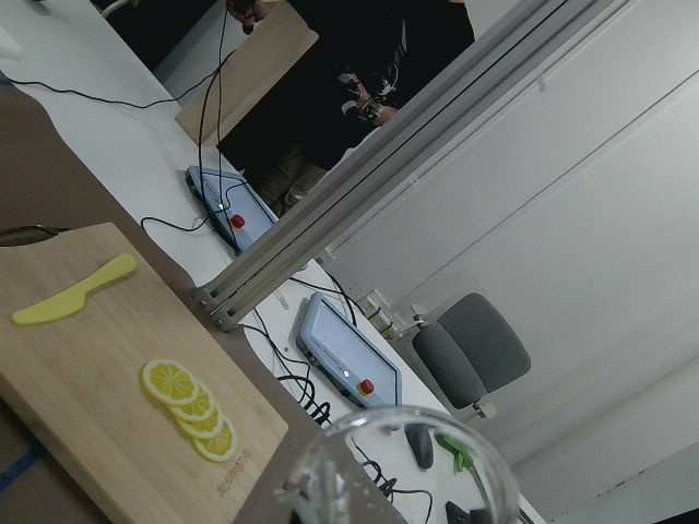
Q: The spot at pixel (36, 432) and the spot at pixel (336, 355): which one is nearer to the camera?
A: spot at pixel (36, 432)
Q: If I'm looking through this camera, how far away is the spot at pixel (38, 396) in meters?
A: 0.39
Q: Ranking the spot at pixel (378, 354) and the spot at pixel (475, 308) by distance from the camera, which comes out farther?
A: spot at pixel (475, 308)
